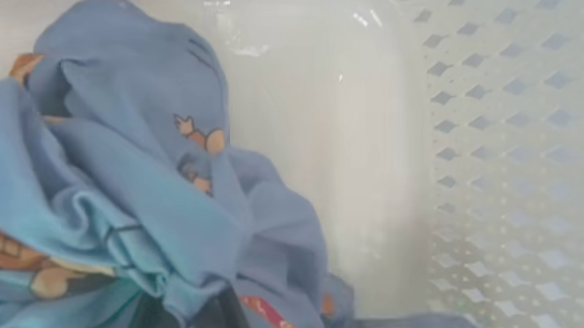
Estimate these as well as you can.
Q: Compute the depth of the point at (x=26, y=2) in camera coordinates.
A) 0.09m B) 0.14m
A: B
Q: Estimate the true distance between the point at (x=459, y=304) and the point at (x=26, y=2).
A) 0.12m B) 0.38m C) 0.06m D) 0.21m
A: D
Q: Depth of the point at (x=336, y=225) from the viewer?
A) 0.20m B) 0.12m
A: A
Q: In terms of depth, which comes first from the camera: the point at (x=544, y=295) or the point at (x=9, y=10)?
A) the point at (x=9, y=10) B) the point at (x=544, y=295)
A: A
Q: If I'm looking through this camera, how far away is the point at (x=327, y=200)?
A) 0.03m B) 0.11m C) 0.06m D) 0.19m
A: D
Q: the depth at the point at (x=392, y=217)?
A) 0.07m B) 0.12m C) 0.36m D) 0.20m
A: D
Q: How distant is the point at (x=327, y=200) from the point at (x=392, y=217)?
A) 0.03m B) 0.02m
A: A
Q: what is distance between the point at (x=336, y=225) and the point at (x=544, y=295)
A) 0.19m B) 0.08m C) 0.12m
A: B
